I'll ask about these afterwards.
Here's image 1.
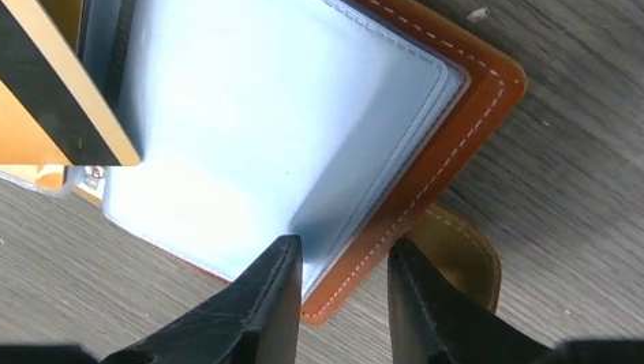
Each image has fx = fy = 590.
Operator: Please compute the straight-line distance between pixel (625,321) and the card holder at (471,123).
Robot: 7.0 cm
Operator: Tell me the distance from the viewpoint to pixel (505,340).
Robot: 8.0 cm
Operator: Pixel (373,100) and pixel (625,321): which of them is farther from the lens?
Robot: pixel (625,321)
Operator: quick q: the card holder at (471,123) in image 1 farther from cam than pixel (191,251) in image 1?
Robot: no
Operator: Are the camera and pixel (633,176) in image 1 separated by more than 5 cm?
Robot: yes
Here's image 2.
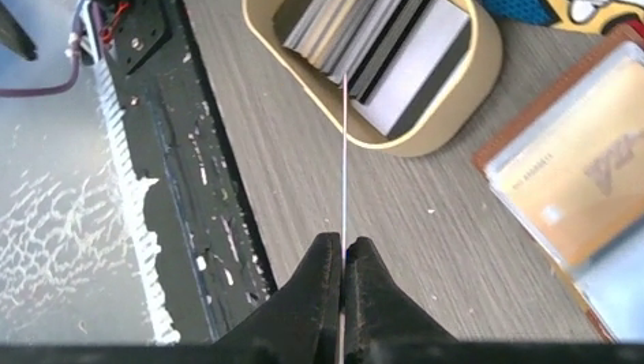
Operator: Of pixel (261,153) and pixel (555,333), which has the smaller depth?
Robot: pixel (555,333)
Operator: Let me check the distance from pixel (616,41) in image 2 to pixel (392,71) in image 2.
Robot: 12.7 cm
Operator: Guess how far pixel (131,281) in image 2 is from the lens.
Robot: 51.2 cm
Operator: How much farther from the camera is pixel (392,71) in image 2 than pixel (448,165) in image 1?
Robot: 23.5 cm
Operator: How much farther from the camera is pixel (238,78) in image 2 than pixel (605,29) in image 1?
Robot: 36.8 cm
